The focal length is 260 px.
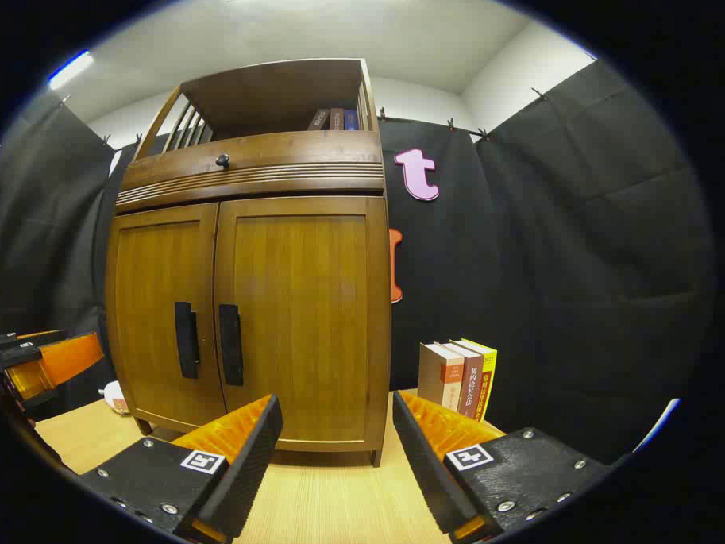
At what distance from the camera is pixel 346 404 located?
0.38 m

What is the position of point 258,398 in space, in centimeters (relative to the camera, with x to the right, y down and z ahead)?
(-17.4, 25.0, 36.3)

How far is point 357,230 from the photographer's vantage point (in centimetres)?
40.5

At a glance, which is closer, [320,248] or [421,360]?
[320,248]

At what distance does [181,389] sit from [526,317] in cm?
119.6

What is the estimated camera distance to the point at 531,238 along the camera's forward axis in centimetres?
92.1

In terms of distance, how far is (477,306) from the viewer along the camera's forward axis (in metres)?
0.98

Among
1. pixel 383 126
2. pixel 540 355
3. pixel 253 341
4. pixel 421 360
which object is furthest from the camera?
pixel 383 126

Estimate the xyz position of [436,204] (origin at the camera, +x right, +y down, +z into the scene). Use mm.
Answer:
(319, -323, 1017)

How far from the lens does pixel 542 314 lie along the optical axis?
857mm

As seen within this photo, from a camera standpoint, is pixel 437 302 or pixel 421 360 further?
pixel 437 302

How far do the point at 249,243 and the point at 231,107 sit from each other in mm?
743

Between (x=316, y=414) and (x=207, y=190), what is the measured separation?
0.50m

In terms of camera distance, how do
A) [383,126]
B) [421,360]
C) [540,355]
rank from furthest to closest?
[383,126], [540,355], [421,360]

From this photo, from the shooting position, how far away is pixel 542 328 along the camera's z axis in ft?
2.78

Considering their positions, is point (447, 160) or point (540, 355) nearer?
point (540, 355)

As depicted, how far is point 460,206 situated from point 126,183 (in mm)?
1180

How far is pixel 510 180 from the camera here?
0.99m

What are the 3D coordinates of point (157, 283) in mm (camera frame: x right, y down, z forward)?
(-377, 22, 359)

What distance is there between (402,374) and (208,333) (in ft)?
2.55

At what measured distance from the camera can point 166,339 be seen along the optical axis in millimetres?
352

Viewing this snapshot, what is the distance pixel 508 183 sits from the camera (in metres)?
1.00

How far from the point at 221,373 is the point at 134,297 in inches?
9.85
